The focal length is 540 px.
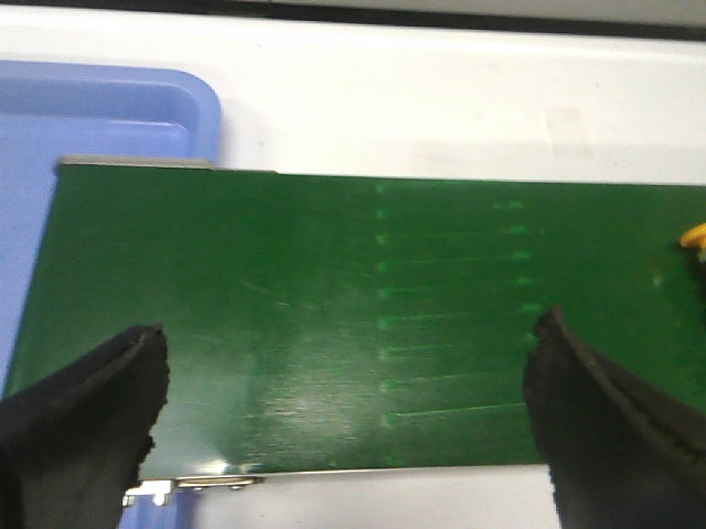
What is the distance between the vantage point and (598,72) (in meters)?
0.429

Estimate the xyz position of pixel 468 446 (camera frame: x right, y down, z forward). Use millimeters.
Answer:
(51, 92, 242)

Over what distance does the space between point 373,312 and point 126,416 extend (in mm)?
175

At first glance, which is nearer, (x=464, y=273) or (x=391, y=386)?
(x=391, y=386)

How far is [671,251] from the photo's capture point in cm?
29.3

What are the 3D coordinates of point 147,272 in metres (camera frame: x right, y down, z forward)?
(-0.098, 0.016, 0.258)

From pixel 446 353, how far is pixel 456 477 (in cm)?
7.8

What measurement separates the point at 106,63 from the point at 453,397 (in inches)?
12.81

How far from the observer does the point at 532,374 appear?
11.0 cm

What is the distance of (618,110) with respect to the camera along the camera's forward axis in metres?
0.413

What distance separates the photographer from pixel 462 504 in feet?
0.927

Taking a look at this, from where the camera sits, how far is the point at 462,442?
0.797 feet

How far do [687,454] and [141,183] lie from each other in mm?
263

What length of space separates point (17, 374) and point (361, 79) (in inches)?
11.30

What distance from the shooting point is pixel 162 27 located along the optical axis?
40.6 cm

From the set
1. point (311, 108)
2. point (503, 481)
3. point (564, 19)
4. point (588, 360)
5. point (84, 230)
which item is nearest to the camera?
point (588, 360)

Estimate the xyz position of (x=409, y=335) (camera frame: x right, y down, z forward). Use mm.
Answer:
(27, 46, 260)

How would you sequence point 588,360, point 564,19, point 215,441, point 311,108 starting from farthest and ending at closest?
point 564,19 > point 311,108 > point 215,441 > point 588,360

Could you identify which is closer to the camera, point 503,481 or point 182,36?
point 503,481

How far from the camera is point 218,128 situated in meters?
0.339

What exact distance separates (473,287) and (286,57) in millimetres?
235

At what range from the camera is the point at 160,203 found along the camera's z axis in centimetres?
27.3

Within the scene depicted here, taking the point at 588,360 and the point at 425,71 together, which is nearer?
the point at 588,360
